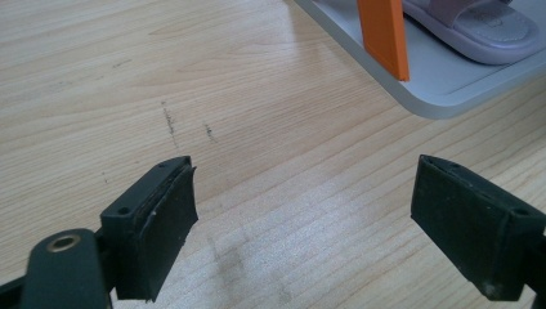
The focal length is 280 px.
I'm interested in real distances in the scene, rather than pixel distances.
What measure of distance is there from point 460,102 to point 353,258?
11.5cm

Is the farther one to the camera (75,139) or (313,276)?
(75,139)

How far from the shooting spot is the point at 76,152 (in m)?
0.166

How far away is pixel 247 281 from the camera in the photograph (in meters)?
0.127

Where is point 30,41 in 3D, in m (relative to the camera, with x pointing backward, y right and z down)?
(-0.227, -0.198, -0.092)

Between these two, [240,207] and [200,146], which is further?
[200,146]

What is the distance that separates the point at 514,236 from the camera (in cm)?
6.2

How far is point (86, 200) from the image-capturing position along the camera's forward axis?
0.150m

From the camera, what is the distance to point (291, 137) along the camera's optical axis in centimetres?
16.9

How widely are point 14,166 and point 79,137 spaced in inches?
1.44

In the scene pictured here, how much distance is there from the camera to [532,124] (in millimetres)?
170

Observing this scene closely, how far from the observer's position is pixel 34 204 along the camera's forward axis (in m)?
0.149

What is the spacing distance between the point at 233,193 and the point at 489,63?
185 mm

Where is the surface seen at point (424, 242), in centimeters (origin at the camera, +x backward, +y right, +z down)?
(-13.4, 7.3, 4.3)

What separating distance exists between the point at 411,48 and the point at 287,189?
139mm

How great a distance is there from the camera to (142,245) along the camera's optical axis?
0.212 ft
